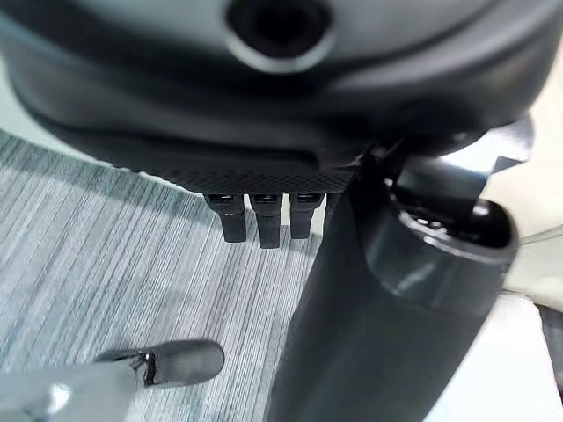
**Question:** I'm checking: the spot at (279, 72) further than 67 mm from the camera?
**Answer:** No.

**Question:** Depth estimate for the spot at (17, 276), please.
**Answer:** About 417 mm.

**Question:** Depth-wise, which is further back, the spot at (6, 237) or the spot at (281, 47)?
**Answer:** The spot at (6, 237).

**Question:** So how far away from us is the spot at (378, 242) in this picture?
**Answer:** About 65 mm.

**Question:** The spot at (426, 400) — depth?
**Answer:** About 75 mm.

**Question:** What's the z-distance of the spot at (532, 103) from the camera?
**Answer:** About 63 mm.

